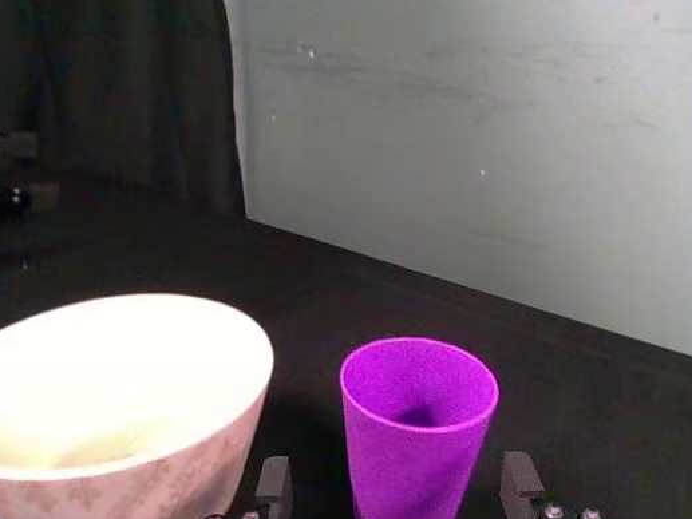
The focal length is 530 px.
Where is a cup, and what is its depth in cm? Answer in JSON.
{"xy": [419, 396], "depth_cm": 25.5}
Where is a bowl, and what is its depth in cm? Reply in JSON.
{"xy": [95, 423], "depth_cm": 27.3}
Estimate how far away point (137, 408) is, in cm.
28.4
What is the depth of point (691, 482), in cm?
28.9
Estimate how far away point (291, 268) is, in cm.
50.9
